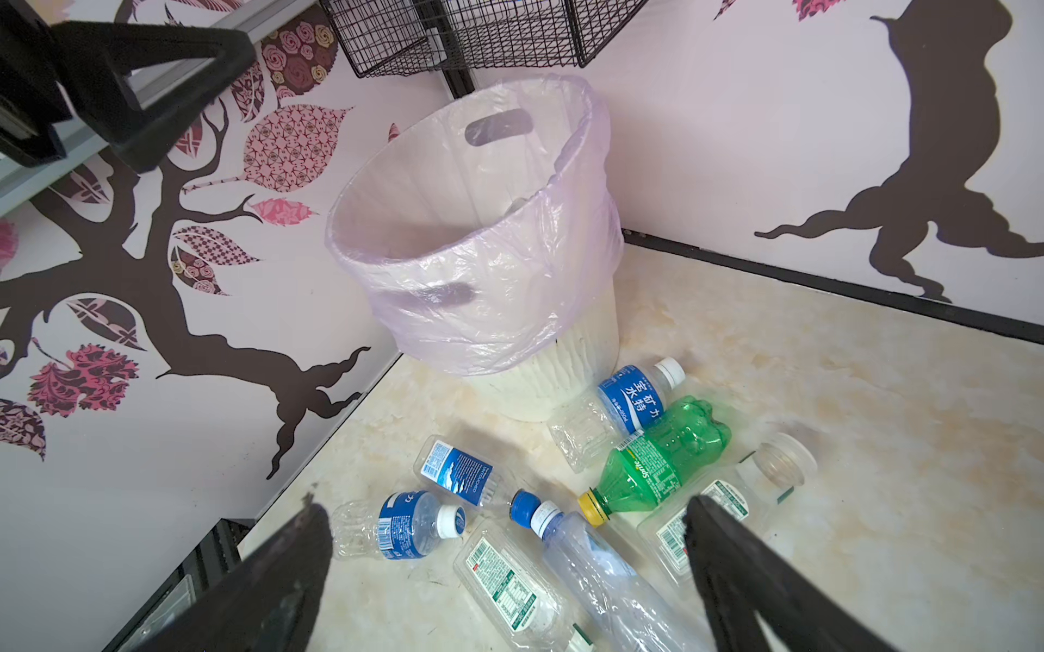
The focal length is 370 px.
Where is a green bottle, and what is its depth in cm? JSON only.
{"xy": [683, 442], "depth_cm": 35.1}
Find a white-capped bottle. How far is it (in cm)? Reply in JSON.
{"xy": [617, 408], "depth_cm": 39.3}
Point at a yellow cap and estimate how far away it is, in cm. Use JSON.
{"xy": [592, 512], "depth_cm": 36.0}
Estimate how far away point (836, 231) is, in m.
0.438
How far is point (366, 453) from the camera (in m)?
0.548
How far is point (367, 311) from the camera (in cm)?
65.4
